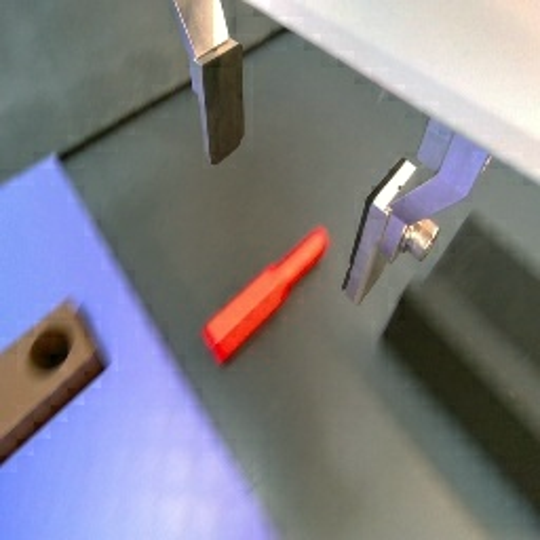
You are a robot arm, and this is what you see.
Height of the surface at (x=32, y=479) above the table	54 millimeters.
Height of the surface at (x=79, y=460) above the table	54 millimeters.
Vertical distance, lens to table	203 millimeters.
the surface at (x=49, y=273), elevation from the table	53 millimeters.
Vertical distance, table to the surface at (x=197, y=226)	0 millimeters.
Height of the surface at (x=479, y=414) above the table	23 millimeters.
